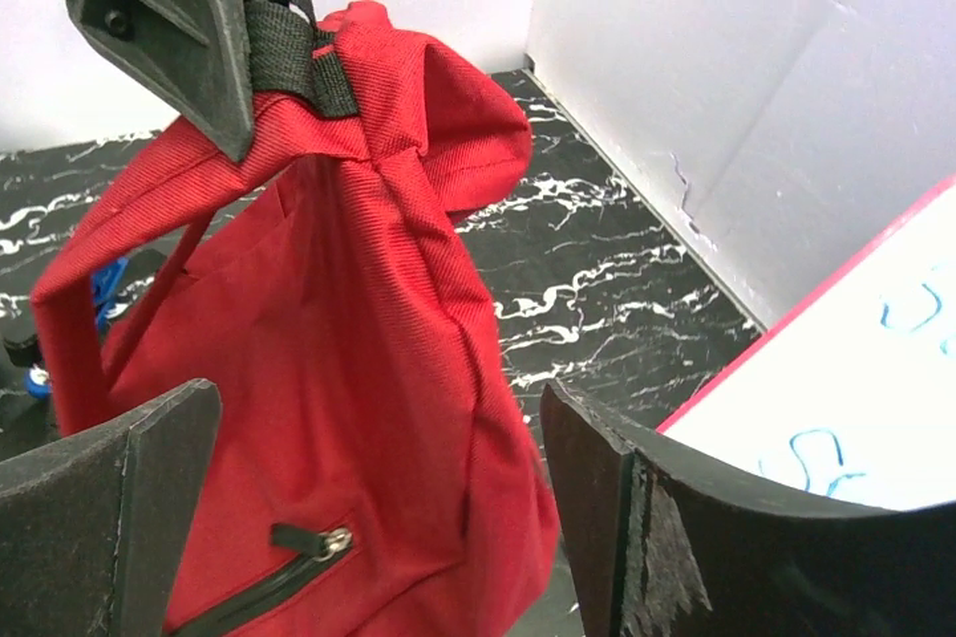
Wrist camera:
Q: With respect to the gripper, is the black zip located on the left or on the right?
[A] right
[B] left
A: [B]
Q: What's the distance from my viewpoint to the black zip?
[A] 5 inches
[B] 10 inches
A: [B]
